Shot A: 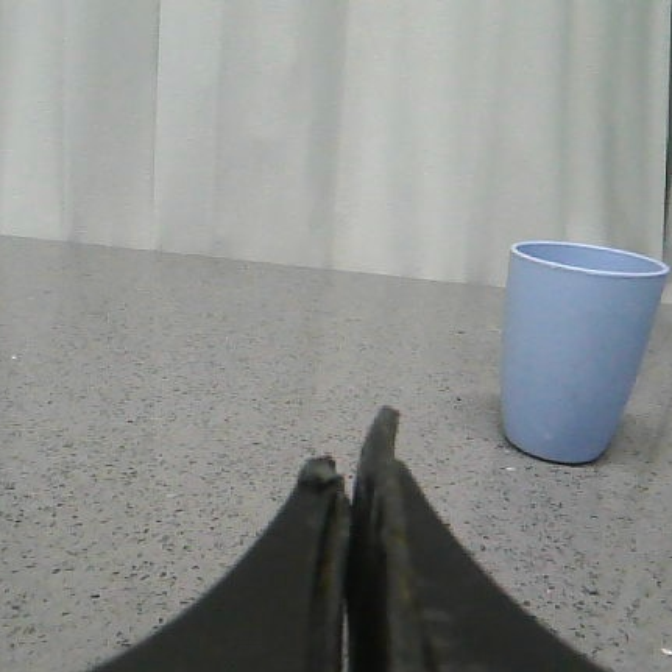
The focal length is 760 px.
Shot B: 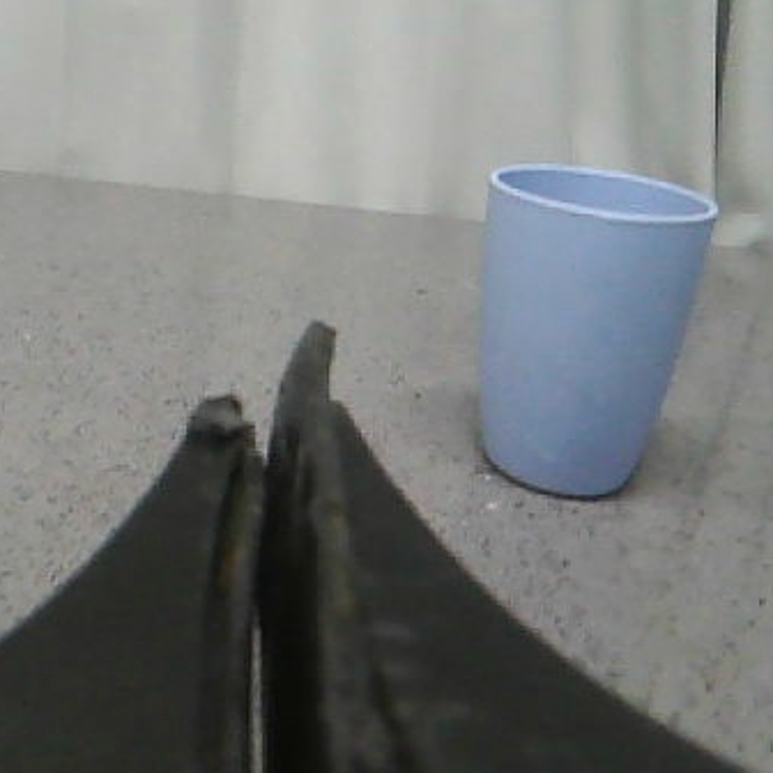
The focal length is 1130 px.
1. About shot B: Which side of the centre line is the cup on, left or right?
Right.
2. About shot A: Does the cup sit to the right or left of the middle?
Right.
